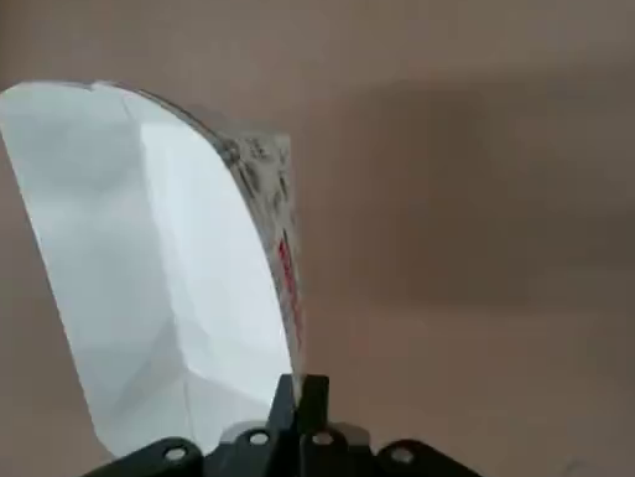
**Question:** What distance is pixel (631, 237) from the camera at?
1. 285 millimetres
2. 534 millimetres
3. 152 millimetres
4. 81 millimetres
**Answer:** 1

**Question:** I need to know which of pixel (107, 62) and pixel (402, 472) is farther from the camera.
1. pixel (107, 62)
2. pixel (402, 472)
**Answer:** 1

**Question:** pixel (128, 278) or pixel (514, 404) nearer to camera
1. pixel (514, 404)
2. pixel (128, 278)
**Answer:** 2

